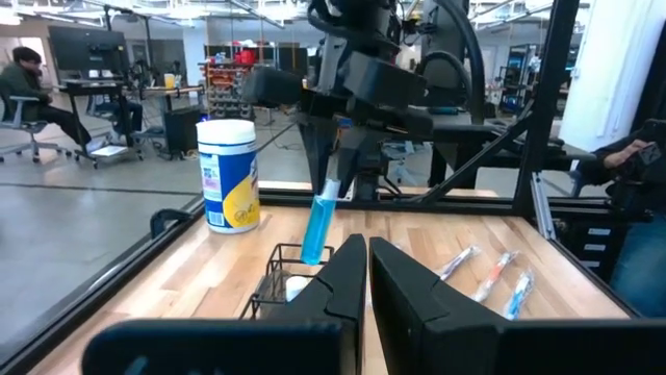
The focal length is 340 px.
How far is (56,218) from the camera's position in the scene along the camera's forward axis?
2267mm

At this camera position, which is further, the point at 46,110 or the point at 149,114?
the point at 149,114

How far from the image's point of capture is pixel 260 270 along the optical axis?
45.9 cm

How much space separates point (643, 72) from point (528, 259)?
3241mm

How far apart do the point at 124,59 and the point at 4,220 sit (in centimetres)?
198.8

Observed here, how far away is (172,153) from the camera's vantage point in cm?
357.8

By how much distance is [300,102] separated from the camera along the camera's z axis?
0.28 meters

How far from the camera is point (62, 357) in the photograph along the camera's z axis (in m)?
0.33

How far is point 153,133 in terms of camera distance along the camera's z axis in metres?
3.55

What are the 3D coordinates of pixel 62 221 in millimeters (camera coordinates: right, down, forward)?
(-1835, 209, 2239)

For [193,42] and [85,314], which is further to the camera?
[193,42]

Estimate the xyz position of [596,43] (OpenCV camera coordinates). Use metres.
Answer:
(2.239, -1.261, 2.858)

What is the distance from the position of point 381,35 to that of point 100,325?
413 millimetres

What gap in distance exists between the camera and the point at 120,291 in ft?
1.38

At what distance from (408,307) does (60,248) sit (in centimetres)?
251.3

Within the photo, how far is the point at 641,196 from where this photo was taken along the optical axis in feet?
2.34

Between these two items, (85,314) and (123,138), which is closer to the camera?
(85,314)

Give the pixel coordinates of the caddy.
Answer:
[286,276]
